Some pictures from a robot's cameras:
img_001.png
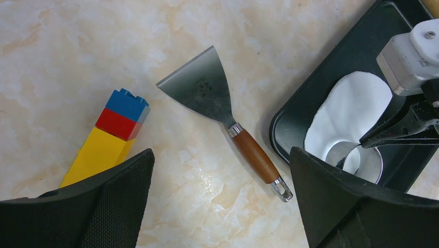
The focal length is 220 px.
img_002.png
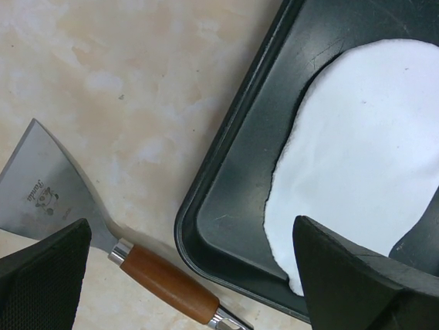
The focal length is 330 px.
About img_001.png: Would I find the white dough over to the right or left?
Right.
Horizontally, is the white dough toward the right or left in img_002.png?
Right.
